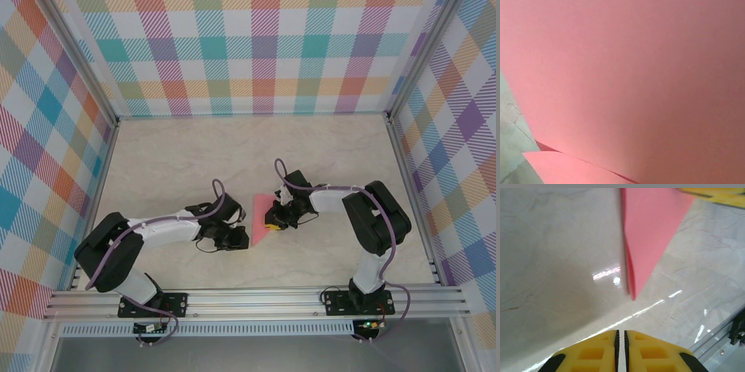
distance camera the paper near 694,66
(Unit: mm) Answer in JSON.
Answer: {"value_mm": 54}
Which has more distance from the camera: the surface at 535,85 or the surface at 544,15? Answer in JSON.
Answer: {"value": "surface at 535,85"}
Which is nearer to us in this shot, the surface at 541,160 or the surface at 678,158? Answer in JSON.
Answer: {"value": "surface at 678,158"}
